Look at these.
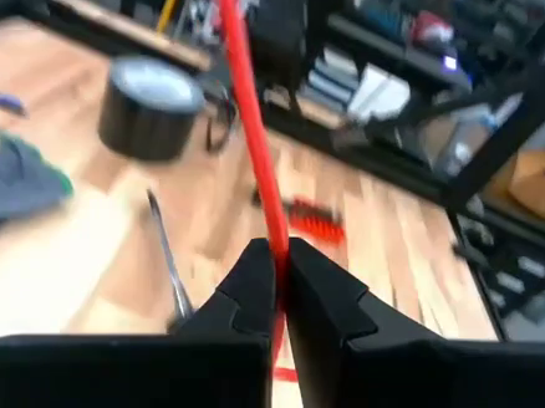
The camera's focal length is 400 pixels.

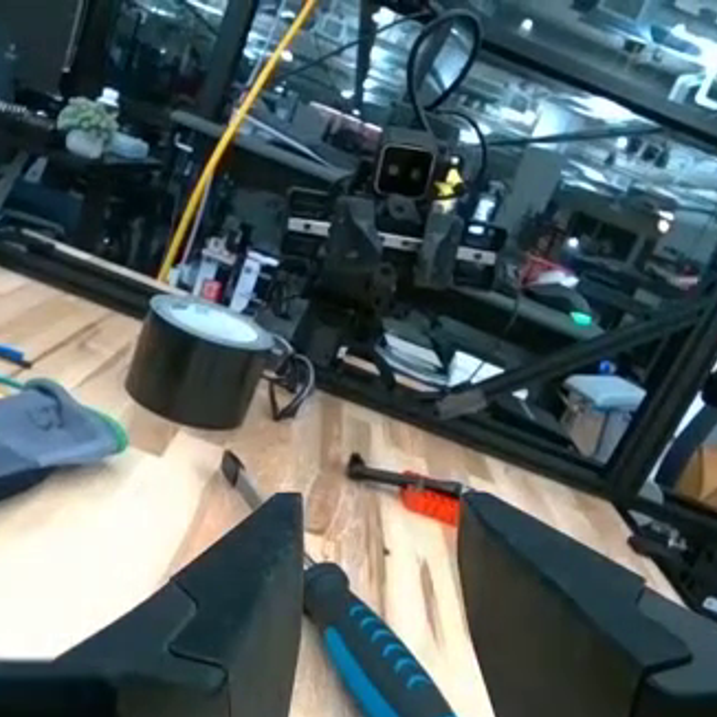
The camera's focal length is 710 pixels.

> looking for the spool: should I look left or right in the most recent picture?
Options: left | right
left
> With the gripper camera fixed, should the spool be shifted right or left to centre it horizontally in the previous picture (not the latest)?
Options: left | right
right
